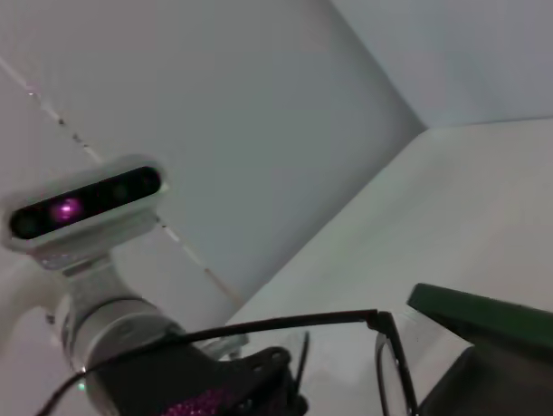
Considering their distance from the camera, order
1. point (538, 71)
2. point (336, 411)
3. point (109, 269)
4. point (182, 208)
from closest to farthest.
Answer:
1. point (109, 269)
2. point (336, 411)
3. point (538, 71)
4. point (182, 208)

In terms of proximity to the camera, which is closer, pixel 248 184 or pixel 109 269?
pixel 109 269

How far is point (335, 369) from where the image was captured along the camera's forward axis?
0.526 meters

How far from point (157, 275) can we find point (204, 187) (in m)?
0.137

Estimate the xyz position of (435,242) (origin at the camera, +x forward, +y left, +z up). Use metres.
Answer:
(0.585, -0.170, -0.037)

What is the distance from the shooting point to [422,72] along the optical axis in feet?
2.539

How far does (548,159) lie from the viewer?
562 mm

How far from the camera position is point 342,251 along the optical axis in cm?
72.2

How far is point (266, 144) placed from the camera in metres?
0.778

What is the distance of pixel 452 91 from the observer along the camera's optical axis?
75.7 cm

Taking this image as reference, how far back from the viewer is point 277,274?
0.812 m

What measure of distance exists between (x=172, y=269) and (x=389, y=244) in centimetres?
30.0

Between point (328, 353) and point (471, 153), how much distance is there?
1.053ft

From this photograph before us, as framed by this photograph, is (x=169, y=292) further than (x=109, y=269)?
Yes

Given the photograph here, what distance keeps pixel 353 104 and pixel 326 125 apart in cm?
5.4

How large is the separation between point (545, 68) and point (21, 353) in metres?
0.699

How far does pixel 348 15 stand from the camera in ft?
2.606

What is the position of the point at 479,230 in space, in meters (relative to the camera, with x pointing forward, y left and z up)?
(0.548, -0.202, -0.023)

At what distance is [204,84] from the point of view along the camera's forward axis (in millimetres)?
737

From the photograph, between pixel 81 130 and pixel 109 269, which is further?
pixel 81 130

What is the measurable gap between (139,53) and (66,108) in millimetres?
114

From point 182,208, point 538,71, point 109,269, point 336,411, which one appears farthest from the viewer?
point 182,208

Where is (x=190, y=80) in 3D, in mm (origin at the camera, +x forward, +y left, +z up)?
(730, 114, 169)
